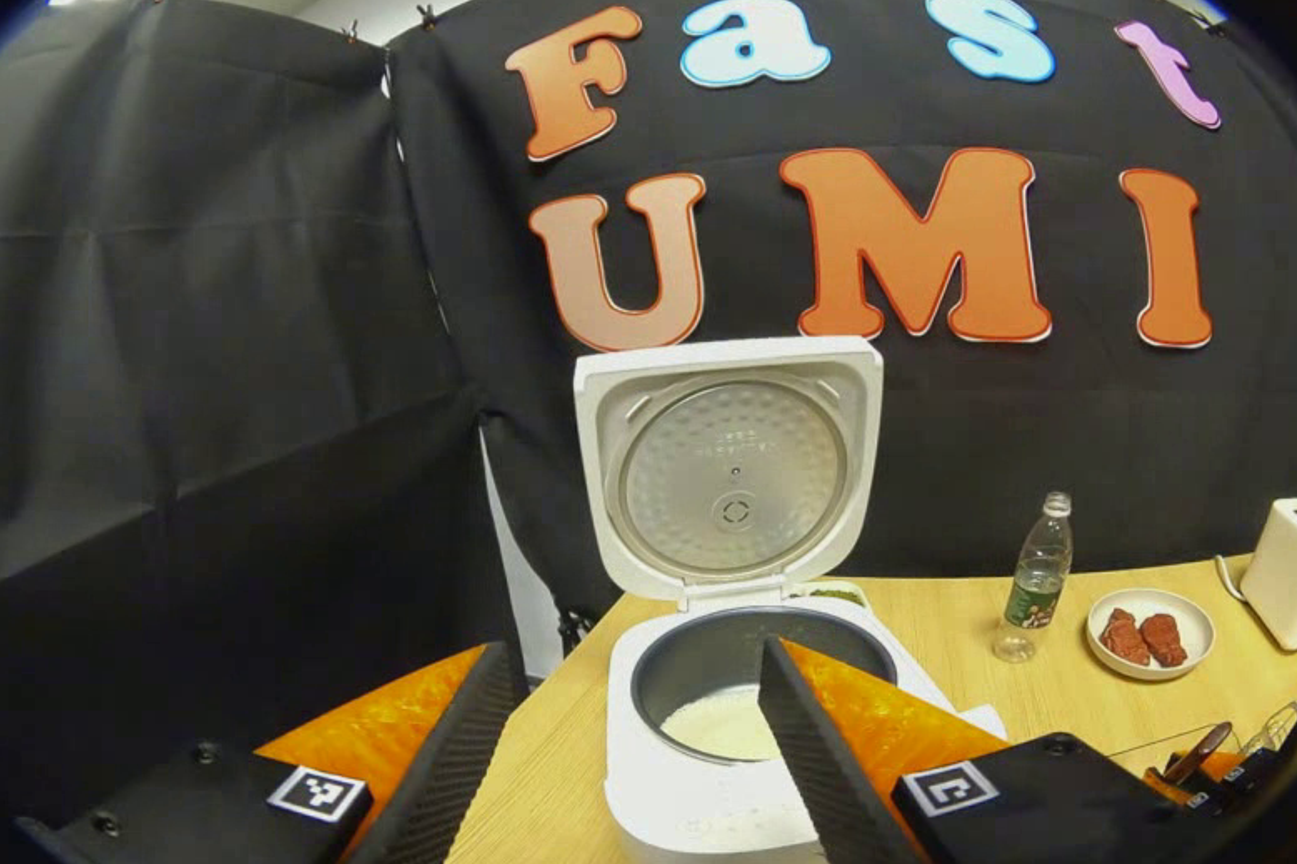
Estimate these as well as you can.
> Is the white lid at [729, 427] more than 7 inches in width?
yes
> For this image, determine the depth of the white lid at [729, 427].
416 millimetres
